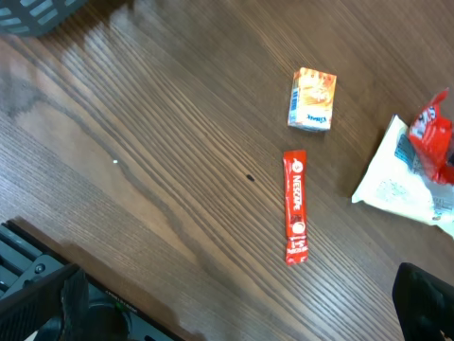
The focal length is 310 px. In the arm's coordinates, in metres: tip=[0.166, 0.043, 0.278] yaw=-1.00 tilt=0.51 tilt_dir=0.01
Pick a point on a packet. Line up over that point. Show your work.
Packet: pixel (434, 137)
Spot straight below the gripper: (171, 190)
Offset right in the image ≈ 0.332 m
Offset up in the image ≈ 0.071 m
Image right, in the arm's axes = (cos(yaw), sin(yaw)) = (cos(-1.00), sin(-1.00)) = (0.540, -0.841)
Image up, in the arm's axes = (-sin(yaw), cos(yaw)) = (0.841, 0.540)
Move = offset right × image right + offset up × image up = 0.332 × (0.540, -0.841) + 0.071 × (0.841, 0.540) = (0.239, -0.241) m
New position = tip + move = (0.166, 0.043) + (0.239, -0.241) = (0.405, -0.198) m
Length of the move = √(0.239² + (-0.241)²) = 0.339 m
Lined up to begin with (within 0.02 m)? 0.339 ≥ 0.02, so no
